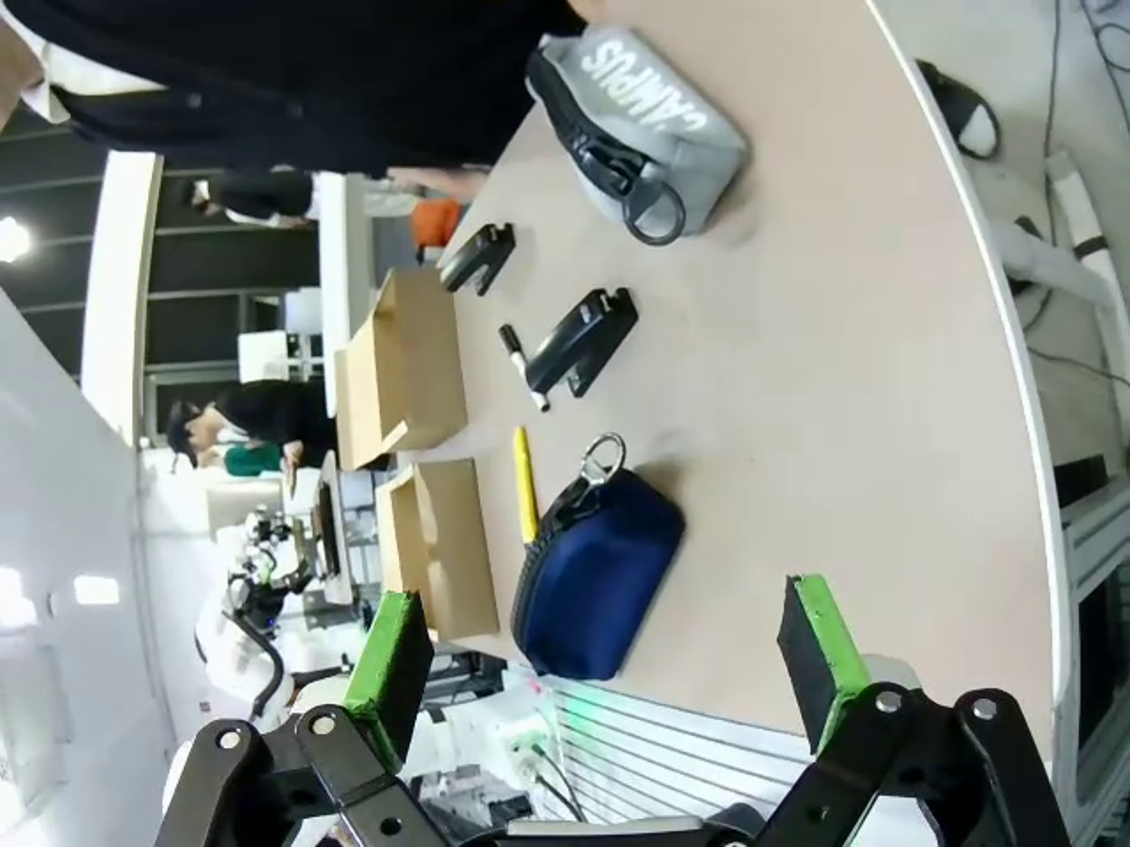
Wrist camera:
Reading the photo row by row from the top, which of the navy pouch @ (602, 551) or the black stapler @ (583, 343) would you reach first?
The black stapler
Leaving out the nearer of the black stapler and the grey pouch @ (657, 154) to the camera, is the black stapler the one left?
Yes
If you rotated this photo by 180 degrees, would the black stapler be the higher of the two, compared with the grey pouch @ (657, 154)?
Yes
